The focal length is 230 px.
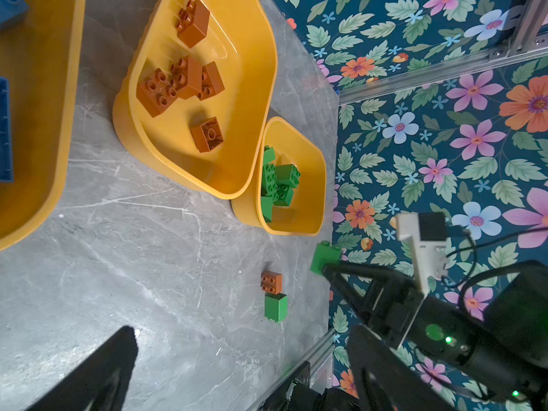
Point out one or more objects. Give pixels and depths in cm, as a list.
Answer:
- brownish orange bricks [178,78]: 24.2 cm

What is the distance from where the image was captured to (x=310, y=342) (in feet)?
2.08

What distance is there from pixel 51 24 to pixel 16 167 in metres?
0.10

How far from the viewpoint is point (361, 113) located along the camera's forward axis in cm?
79.8

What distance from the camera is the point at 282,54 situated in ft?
1.54

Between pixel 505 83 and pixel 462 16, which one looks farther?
pixel 505 83

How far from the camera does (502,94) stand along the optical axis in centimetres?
63.7

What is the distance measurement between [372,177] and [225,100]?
1.910ft

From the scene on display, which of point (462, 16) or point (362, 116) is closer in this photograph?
point (462, 16)

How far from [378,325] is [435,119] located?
642 millimetres

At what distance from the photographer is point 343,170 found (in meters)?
0.82

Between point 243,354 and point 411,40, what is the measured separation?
749mm

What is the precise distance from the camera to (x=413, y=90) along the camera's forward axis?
73.0 centimetres

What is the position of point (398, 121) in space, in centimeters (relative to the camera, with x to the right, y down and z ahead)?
(36.8, -23.6, 74.5)

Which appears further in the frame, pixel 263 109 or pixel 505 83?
pixel 505 83

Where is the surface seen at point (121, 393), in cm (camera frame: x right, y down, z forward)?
(-5.5, 6.3, 7.5)

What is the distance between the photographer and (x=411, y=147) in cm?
72.5

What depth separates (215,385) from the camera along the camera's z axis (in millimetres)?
333
